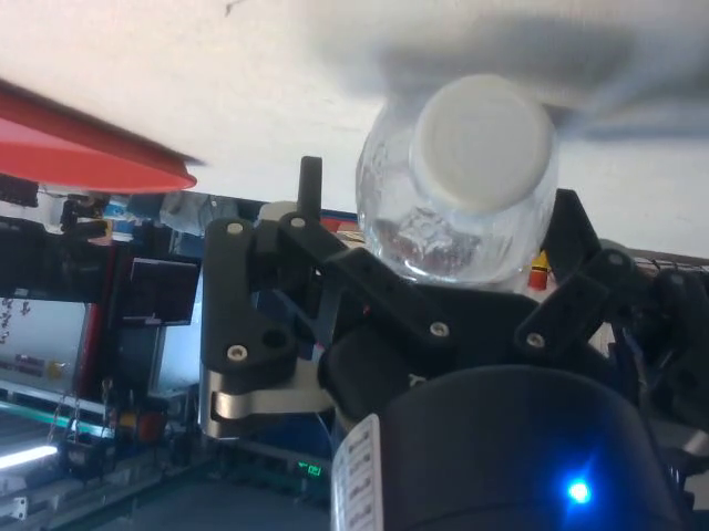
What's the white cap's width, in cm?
3.1 cm
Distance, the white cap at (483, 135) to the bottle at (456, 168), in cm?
1.0 cm
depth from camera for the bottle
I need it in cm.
15.5 cm
